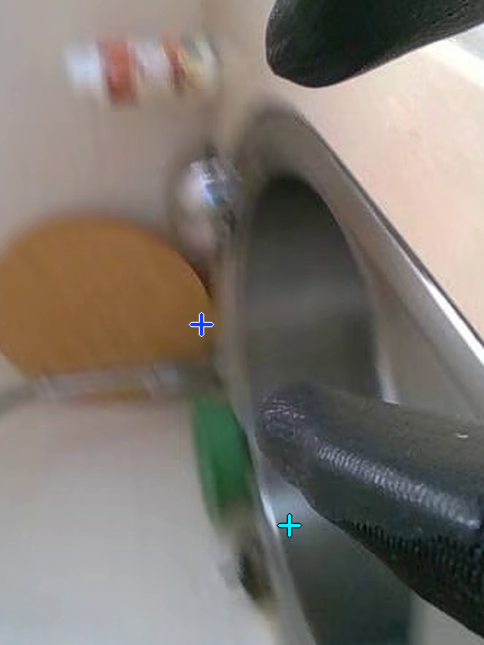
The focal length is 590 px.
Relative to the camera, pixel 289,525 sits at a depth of 602 mm.
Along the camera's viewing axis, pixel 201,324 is 774 mm out.
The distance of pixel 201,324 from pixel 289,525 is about 279 mm.
